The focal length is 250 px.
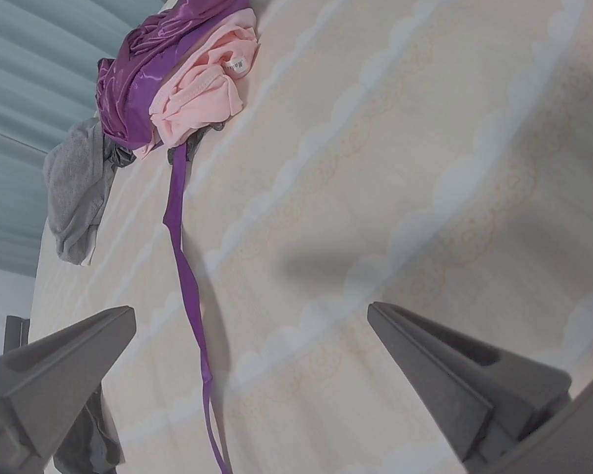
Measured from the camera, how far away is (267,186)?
16.1 cm

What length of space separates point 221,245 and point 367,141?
11.5cm

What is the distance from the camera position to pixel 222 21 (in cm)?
17.8

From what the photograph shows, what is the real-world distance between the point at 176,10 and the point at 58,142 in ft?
5.29

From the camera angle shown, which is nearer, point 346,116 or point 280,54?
point 346,116

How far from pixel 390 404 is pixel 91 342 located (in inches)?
4.53

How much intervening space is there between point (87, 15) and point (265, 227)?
148.8 centimetres

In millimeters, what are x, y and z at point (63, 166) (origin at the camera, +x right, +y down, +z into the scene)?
(-389, -104, 307)

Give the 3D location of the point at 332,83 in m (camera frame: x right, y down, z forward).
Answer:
(0.026, -0.096, 0.146)

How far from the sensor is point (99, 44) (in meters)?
0.80

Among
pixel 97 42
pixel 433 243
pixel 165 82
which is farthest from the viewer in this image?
pixel 97 42

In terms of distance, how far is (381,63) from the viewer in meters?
0.13

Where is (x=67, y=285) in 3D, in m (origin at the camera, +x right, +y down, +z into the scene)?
(-0.484, 0.132, 0.421)

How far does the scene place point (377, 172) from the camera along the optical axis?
0.12 metres

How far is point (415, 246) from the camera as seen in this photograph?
0.359 feet

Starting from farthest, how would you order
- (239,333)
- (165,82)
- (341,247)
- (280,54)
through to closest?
(165,82)
(280,54)
(239,333)
(341,247)

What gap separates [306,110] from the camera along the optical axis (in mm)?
154

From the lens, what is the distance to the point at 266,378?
0.14 meters

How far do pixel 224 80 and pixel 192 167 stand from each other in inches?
3.31

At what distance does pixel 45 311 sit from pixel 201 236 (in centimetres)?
79.3

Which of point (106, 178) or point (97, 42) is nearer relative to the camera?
point (106, 178)

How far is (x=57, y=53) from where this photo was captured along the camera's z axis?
2.299 ft

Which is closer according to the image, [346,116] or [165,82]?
[346,116]
